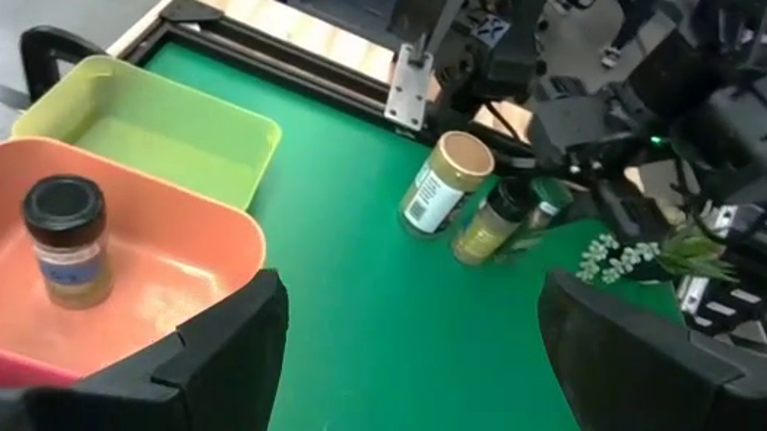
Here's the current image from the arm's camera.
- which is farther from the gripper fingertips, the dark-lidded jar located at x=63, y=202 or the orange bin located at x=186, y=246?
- the orange bin
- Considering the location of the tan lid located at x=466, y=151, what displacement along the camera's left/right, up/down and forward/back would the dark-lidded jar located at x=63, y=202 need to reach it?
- right 280 mm / up 52 mm / forward 167 mm
